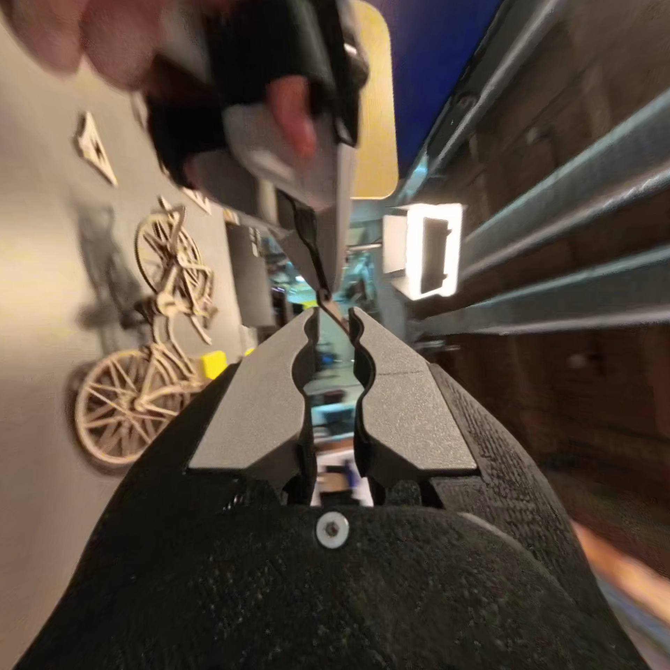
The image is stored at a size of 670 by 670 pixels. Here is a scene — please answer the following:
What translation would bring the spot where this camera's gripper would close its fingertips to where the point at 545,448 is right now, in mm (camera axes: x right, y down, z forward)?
(2324, 1263, 2948)

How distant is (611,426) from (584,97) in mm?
2854

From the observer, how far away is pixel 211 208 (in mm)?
492

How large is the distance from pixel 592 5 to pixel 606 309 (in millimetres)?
2228

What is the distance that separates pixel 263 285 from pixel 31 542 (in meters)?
0.633

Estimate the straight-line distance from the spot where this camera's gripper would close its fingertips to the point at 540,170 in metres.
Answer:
3.713

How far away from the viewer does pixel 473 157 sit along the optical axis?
11.223 ft

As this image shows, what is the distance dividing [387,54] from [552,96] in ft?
10.416

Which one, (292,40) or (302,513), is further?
(292,40)

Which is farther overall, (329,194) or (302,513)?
(329,194)

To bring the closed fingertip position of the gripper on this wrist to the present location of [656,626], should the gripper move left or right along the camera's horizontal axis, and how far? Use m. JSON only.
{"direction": "right", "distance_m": 2.041}

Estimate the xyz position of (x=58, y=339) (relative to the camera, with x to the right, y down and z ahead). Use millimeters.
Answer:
(-140, 2, 142)

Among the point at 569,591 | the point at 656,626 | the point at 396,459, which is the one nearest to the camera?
the point at 569,591

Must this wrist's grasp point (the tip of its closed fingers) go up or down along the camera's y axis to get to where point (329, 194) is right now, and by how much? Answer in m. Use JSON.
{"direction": "up", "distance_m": 0.048}

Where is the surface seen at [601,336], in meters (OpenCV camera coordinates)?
(2.395, 0.017, 2.527)

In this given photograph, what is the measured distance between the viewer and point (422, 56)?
1.396 metres

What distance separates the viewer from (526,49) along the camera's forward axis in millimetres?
2190

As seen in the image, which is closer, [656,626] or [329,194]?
[329,194]

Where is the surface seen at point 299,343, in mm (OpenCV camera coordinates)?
(-13, 3, 105)

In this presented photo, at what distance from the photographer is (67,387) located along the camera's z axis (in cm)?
14.3

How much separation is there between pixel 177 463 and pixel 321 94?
5.28 inches

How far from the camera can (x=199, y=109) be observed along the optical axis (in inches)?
4.45

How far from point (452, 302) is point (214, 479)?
15.811ft

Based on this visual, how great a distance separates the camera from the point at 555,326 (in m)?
2.324

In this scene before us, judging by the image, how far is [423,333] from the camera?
489.2 centimetres

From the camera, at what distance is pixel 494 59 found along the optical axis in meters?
1.363

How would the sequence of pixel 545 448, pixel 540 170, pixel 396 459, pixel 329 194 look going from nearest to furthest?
pixel 396 459 < pixel 329 194 < pixel 540 170 < pixel 545 448
